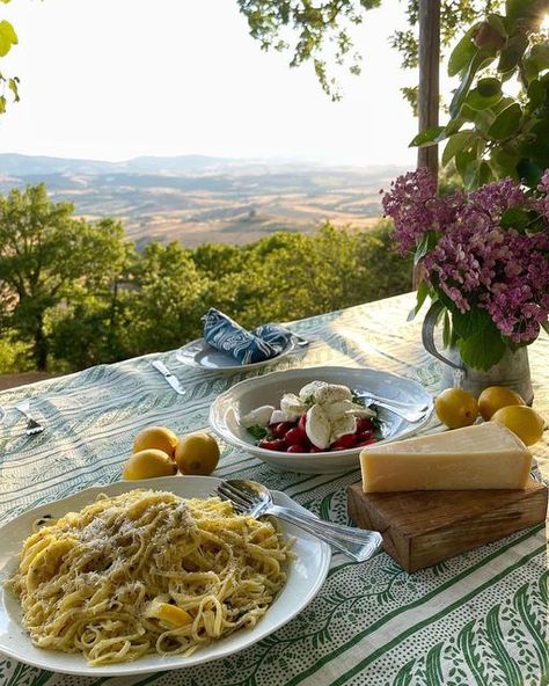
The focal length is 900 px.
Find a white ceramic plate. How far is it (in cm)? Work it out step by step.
Pixel: (293, 384)
Edge pixels: (210, 421), (432, 402)
Apparent size = sqrt((432 - 210)^2 + (421 - 402)^2) = 223 px
Actual size ≈ 27.9 cm
Depth = focal length * actual size / apparent size = 900 * 27.9 / 223 = 112.6 cm
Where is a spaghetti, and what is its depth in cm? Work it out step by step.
Pixel: (146, 576)
Edge pixels: (16, 592), (290, 555)
Apparent size = sqrt((290 - 16)^2 + (592 - 555)^2) = 276 px
Actual size ≈ 24.3 cm
Depth = focal length * actual size / apparent size = 900 * 24.3 / 276 = 79.2 cm
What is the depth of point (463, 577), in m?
0.837
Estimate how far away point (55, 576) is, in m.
0.801
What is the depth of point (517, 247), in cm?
92.5
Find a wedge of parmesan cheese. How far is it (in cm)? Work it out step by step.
Pixel: (448, 461)
Edge pixels: (361, 468), (531, 455)
Apparent size = sqrt((531 - 361)^2 + (468 - 455)^2) = 170 px
Actual size ≈ 16.8 cm
Depth = focal length * actual size / apparent size = 900 * 16.8 / 170 = 88.9 cm
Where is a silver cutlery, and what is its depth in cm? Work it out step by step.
Pixel: (308, 523)
Edge pixels: (218, 486), (377, 551)
Apparent size = sqrt((377 - 218)^2 + (551 - 486)^2) = 172 px
Actual size ≈ 16.3 cm
Depth = focal length * actual size / apparent size = 900 * 16.3 / 172 = 85.3 cm
